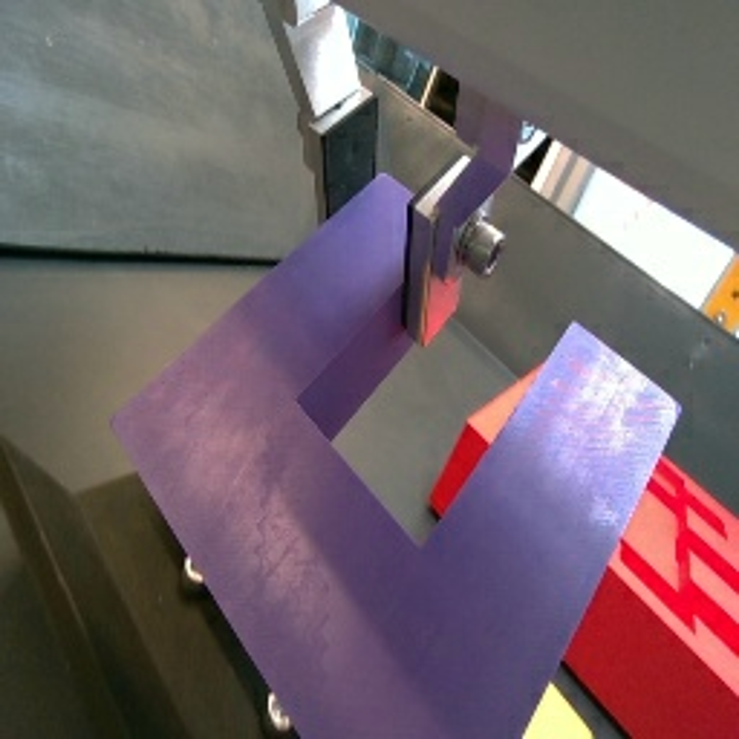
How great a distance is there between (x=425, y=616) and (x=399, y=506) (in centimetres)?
15.7

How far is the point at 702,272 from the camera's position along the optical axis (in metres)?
0.52

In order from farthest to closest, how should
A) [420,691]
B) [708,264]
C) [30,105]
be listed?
[708,264] > [30,105] > [420,691]

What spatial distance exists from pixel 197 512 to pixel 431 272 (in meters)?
0.10

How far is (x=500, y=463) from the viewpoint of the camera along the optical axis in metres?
0.14

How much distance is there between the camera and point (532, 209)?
20.97 inches

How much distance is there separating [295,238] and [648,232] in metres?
0.44

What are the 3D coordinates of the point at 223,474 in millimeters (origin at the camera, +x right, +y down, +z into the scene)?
(-41, 24, 134)

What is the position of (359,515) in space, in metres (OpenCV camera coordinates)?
(-0.001, 0.032, 0.129)

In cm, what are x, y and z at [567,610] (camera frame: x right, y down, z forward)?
(5.4, 4.8, 11.7)

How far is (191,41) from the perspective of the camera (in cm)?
37.3

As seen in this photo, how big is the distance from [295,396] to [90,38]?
0.29 meters

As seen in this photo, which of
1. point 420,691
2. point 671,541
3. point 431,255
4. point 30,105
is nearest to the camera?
point 420,691

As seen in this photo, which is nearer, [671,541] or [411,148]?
[671,541]

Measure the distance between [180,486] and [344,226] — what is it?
96 millimetres

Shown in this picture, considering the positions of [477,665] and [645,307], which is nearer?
[477,665]

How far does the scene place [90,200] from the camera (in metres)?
0.29

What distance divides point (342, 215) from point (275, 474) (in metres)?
0.09

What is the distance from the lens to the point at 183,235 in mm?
342

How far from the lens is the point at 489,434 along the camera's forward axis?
26.3 centimetres

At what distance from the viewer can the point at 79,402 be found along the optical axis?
0.21 m

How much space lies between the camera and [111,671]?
11.3 centimetres

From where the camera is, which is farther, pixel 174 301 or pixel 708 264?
pixel 708 264
